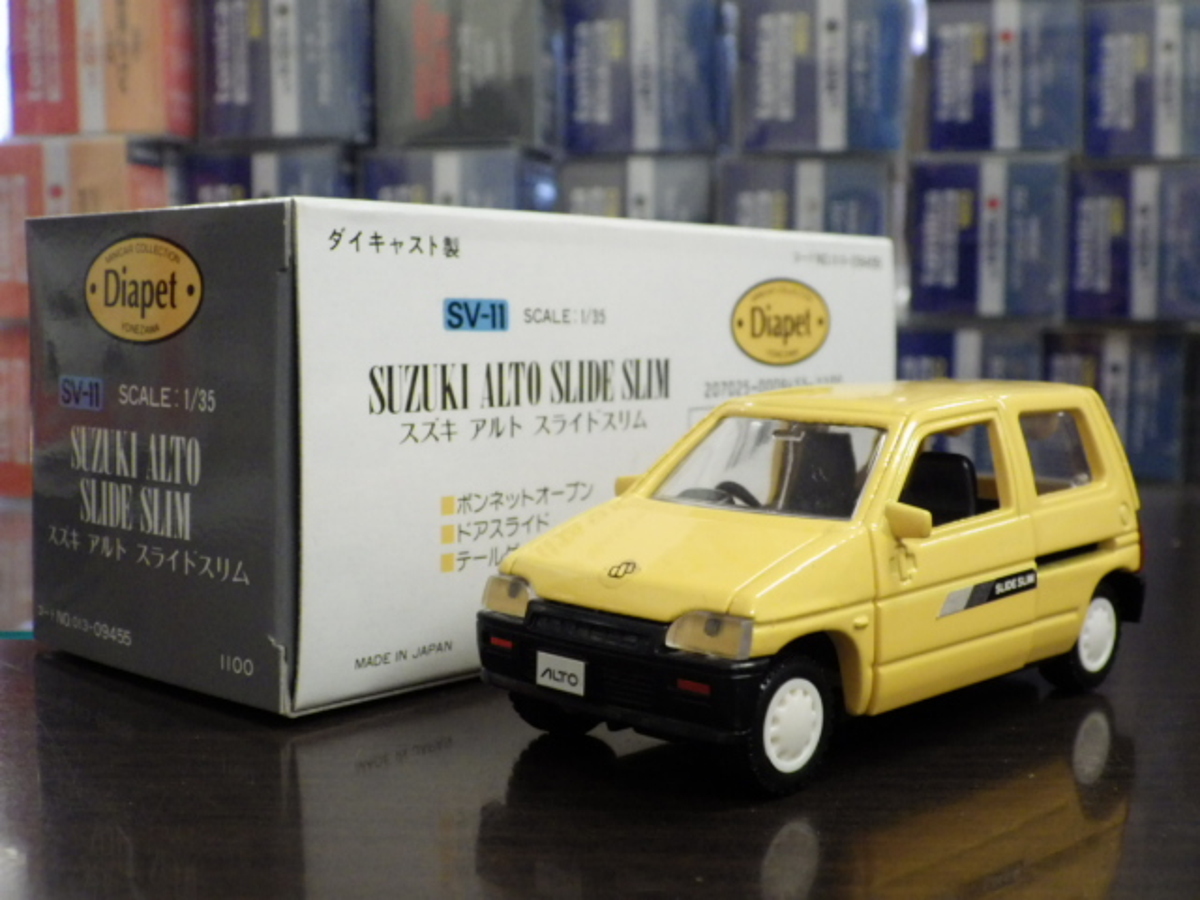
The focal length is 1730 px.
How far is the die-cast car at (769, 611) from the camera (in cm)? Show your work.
Edges: (483, 678), (1130, 464)
Actual span ≈ 8.6 cm
Apparent span = √((1130 − 483)² + (678 − 464)²) = 681 px
Depth = focal length × actual span / apparent span = 1730 × 8.6 / 681 = 21.8 cm
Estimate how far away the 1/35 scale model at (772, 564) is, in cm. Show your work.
Edges: (482, 678), (1129, 463)
Actual span ≈ 8.6 cm
Apparent span = √((1129 − 482)² + (678 − 463)²) = 682 px
Depth = focal length × actual span / apparent span = 1730 × 8.6 / 682 = 21.8 cm
